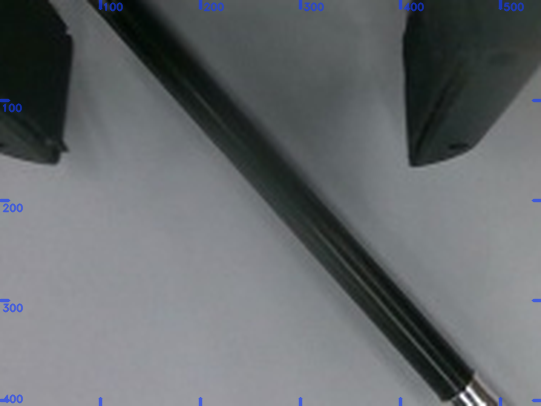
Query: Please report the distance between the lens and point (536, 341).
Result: 0.112 m
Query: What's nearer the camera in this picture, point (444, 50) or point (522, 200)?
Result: point (444, 50)
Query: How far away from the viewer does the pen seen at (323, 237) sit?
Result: 0.107 m
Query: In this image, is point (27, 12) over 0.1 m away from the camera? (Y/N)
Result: N
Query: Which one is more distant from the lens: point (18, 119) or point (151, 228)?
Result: point (151, 228)
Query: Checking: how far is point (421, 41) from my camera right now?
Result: 0.083 m
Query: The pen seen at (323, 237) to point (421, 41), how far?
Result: 0.039 m
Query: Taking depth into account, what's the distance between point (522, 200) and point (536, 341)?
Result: 0.025 m
